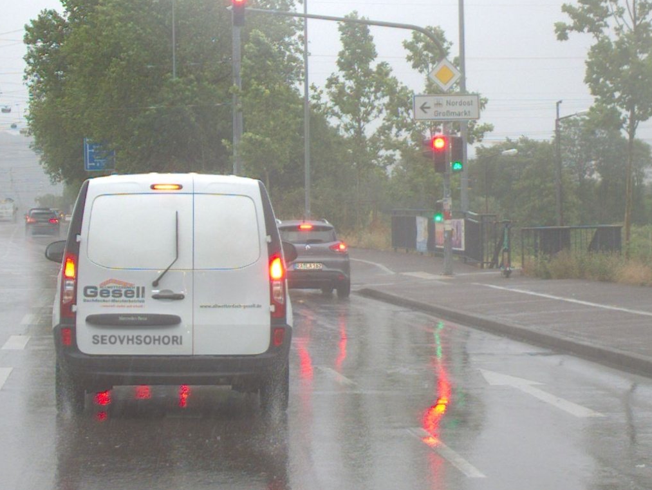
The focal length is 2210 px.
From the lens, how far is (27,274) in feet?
50.9

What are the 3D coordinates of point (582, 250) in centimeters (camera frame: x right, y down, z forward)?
(517, 11, 4444)

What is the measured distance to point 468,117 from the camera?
50677mm

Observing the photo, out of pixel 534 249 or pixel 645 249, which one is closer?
pixel 645 249

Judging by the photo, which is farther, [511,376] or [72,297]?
[511,376]

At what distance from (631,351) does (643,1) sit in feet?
76.1

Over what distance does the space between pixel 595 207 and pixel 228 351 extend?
35.5 meters

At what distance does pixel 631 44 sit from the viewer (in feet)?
145

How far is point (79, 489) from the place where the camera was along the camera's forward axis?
15645 millimetres

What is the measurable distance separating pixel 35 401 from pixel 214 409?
4.18 feet

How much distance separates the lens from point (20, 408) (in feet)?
51.3

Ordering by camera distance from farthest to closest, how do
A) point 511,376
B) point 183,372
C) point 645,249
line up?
point 511,376 → point 645,249 → point 183,372

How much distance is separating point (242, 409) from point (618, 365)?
7037 millimetres

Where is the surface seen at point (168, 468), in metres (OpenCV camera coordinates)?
(-1.11, 1.57, 15.63)

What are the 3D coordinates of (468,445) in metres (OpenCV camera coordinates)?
(3.29, 4.60, 50.88)

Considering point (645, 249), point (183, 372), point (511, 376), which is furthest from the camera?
point (511, 376)

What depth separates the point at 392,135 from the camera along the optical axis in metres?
78.7

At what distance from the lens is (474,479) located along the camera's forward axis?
5084 centimetres

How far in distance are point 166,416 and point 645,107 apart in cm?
2985

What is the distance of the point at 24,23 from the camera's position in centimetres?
1554

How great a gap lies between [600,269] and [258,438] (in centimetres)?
2733

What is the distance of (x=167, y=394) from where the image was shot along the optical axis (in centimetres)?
1572

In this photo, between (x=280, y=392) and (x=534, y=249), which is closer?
(x=280, y=392)
